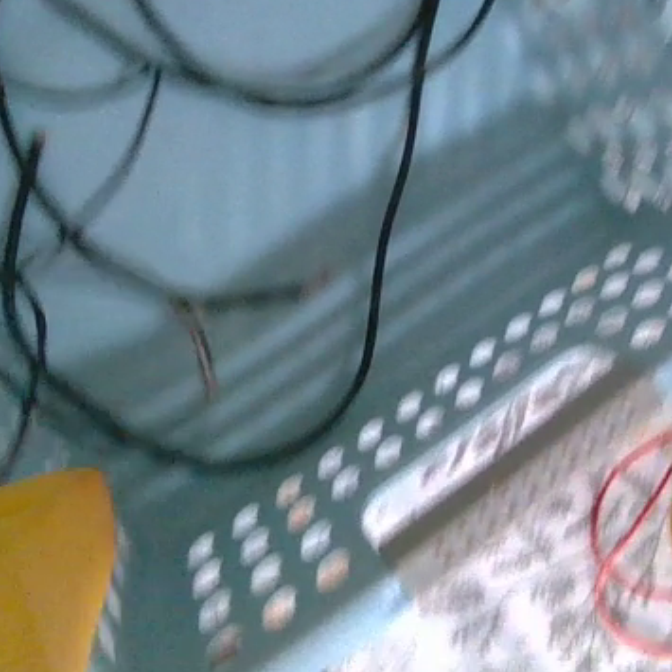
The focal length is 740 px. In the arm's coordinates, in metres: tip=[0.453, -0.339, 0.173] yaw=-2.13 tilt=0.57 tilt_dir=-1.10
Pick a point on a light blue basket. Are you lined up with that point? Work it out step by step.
Light blue basket: at (604, 224)
Where the gripper would land: (244, 352)
Error right in the picture ≈ 0.128 m
Error up in the picture ≈ 0.041 m
Picture right, in the arm's axes = (cos(yaw), sin(yaw)) = (cos(-2.13), sin(-2.13)) = (-0.531, -0.848)
Picture up, in the arm's axes = (-sin(yaw), cos(yaw)) = (0.848, -0.531)
Move = error right * picture right + error up * picture up = 0.128 * (-0.531, -0.848) + 0.041 * (0.848, -0.531) = (-0.033, -0.130) m
Goal = tip + move = (0.453, -0.339) + (-0.033, -0.130) = (0.420, -0.469) m
Length of the move = sqrt((-0.033)^2 + (-0.130)^2) = 0.134 m
Lined up (within 0.02 m)? 0.134 >= 0.02, so no
